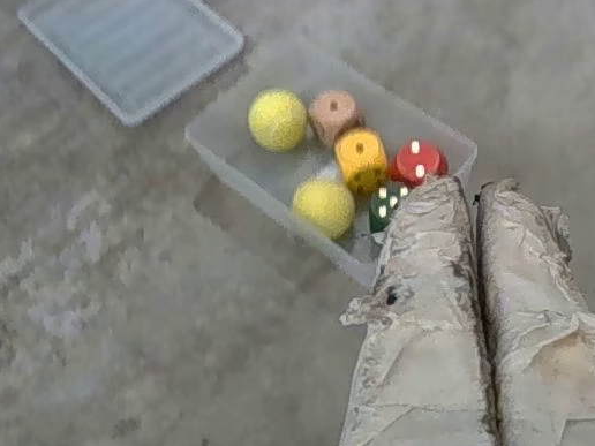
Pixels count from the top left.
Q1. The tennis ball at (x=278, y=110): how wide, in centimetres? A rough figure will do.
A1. Roughly 6 cm

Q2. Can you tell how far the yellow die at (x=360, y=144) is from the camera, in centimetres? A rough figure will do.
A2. Roughly 78 cm

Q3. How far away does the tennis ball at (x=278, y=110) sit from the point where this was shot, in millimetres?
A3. Roughly 799 mm

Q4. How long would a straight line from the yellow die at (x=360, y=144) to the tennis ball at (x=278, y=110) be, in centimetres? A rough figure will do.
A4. Roughly 10 cm

